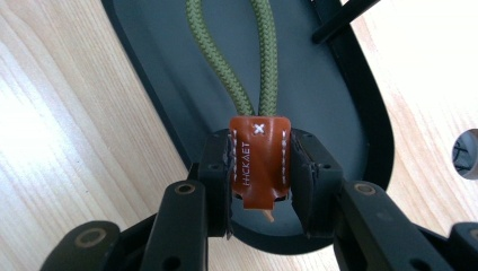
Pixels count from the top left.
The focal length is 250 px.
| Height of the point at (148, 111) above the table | 0 cm |
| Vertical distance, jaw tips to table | 9 cm |
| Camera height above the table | 20 cm |
